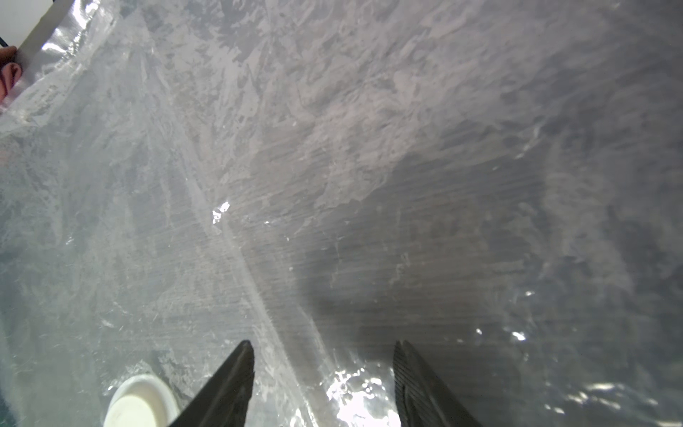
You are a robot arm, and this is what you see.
Q1. Tell me the distance between the camera and the point at (252, 135).
1. 13.8 centimeters 2. 8.4 centimeters
A1. 1

Q2. farther from camera: the point at (562, 59) or the point at (96, 182)?
1. the point at (562, 59) 2. the point at (96, 182)
A2. 2

Q3. Which sits in front relative to the camera, the point at (345, 310) or the point at (565, 367)?
1. the point at (345, 310) 2. the point at (565, 367)
A3. 2

Q4. Check: the point at (371, 25) nearer than 6 centimeters to camera?
1. Yes 2. No
A4. 2

Q5. Tell me the distance from the viewpoint to the point at (220, 202).
1. 39.7 centimeters 2. 24.0 centimeters 3. 14.5 centimeters 4. 65.5 centimeters
A5. 3

Q6. How far would I have to move to get from the point at (220, 202) to the point at (345, 310) in a straight line?
1. 15.5 centimeters 2. 9.5 centimeters
A6. 2

Q7. Quick check: how far is the point at (562, 59) from the point at (252, 135)?
1. 13.6 centimeters 2. 7.3 centimeters
A7. 1

